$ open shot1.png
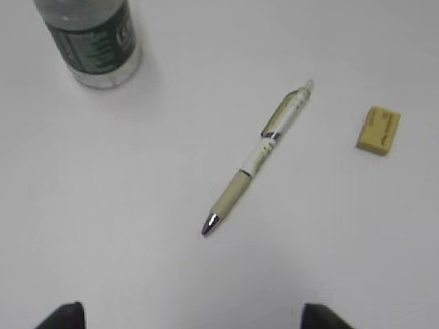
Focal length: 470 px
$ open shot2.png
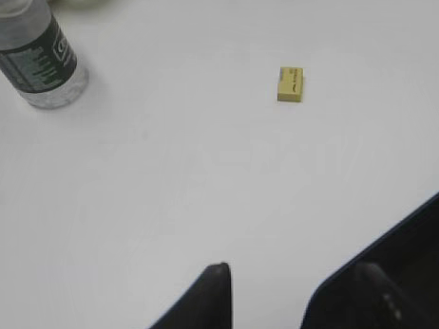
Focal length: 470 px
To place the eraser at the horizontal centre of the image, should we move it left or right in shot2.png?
left
